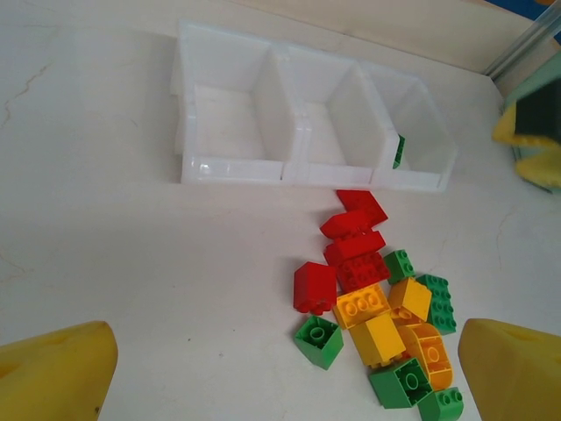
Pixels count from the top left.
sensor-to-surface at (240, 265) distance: 33.9 centimeters
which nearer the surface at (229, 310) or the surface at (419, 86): The surface at (229, 310)
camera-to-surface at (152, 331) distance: 28.0 centimeters
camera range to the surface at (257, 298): 32.9 centimeters
